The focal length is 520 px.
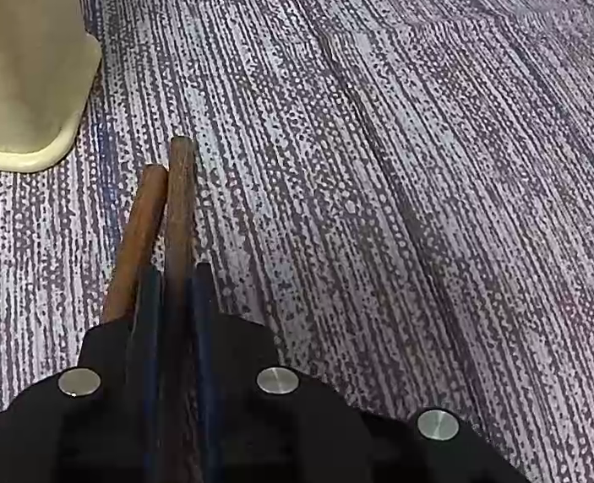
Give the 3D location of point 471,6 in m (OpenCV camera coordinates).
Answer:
(0.081, -0.097, 0.203)

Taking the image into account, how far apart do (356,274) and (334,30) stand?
0.095 meters

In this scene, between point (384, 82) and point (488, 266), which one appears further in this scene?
point (384, 82)

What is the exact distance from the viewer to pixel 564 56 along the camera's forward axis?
0.193m

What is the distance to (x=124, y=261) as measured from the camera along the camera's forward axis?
127mm

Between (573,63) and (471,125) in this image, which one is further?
(573,63)

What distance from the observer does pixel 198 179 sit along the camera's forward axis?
14.7 cm

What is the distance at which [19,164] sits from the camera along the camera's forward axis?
13.7cm

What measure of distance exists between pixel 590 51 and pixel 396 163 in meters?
0.126

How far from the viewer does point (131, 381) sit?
0.082 metres

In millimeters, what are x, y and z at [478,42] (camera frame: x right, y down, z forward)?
(77, -75, 191)

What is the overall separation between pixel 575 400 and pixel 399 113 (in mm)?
107

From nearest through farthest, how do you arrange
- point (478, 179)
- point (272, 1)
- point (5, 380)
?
1. point (5, 380)
2. point (478, 179)
3. point (272, 1)

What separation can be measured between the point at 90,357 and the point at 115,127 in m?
0.089

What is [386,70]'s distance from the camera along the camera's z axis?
6.93 inches

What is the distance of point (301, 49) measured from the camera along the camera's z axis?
17.6cm

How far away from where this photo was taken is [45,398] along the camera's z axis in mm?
73

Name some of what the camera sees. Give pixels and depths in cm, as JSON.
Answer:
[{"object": "worktop", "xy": [425, 110], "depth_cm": 16.9}, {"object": "chopstick", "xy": [180, 194], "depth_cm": 14.0}]
